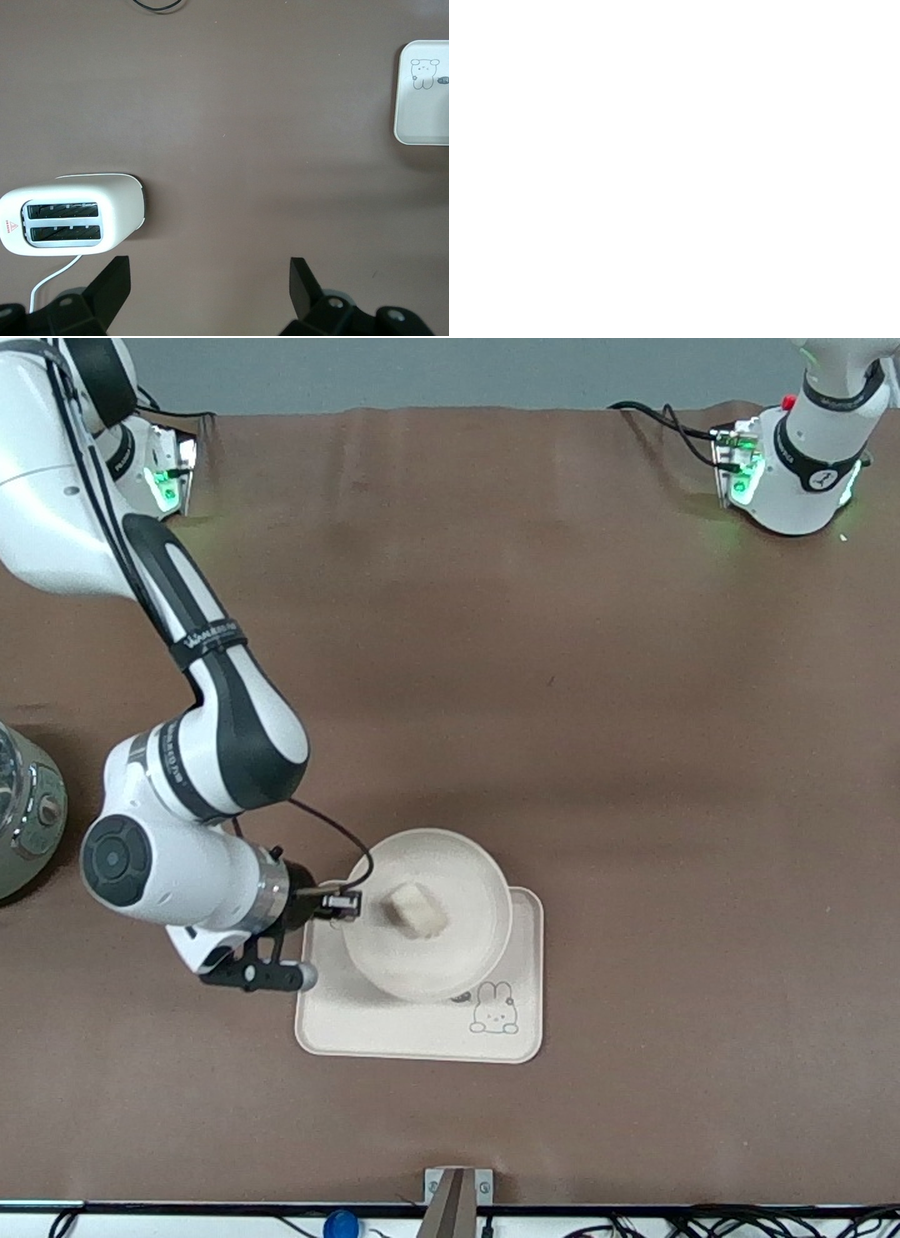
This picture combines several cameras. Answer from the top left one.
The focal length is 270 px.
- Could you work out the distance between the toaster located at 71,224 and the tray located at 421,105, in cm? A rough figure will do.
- 76 cm
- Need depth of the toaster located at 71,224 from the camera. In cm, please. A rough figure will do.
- 50 cm
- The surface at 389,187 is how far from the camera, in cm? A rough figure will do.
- 62 cm
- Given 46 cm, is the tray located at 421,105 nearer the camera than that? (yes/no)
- no
